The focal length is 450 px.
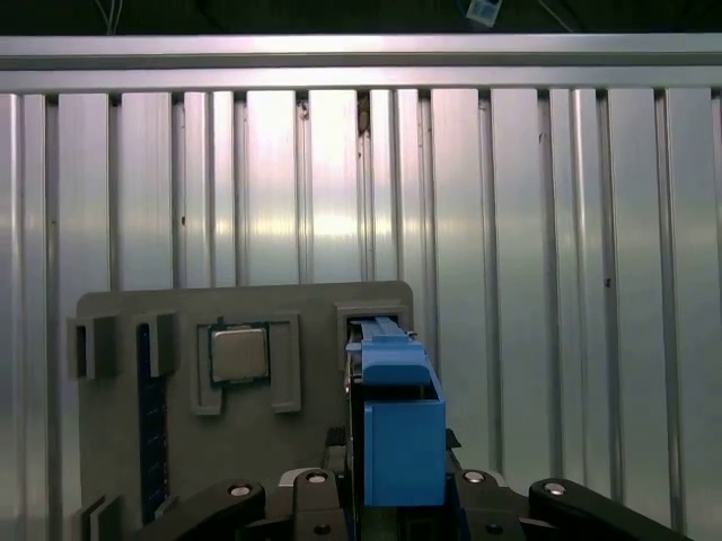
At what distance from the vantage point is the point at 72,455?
0.278 metres

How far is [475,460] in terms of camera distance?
28.7 centimetres

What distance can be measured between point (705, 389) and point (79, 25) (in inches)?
56.34

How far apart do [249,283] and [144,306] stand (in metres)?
0.064

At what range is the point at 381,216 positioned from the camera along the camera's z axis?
29.1 cm

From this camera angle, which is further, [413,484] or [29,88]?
[29,88]

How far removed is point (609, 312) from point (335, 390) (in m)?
0.188

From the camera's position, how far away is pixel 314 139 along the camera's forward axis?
11.41 inches

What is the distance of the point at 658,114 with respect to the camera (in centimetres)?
30.2

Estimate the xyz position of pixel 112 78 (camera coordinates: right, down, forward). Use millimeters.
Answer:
(-159, -127, 286)

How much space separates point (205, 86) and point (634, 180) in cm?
29.0

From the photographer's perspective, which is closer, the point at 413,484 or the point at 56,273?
the point at 413,484

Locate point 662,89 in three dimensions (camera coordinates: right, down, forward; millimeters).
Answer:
(207, -127, 301)

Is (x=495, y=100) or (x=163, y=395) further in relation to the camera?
(x=495, y=100)

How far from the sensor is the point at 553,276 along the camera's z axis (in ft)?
0.969

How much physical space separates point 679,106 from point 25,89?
0.430 meters

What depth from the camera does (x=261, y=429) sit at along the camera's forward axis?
0.274 m

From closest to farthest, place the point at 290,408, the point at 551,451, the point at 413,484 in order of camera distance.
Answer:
1. the point at 413,484
2. the point at 290,408
3. the point at 551,451

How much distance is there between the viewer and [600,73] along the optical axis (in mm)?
296

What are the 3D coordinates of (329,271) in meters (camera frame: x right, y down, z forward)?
(-0.018, -0.003, 0.287)

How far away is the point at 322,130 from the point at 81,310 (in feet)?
0.614

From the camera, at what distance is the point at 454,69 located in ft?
0.963

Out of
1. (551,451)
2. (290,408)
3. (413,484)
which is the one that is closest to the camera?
(413,484)
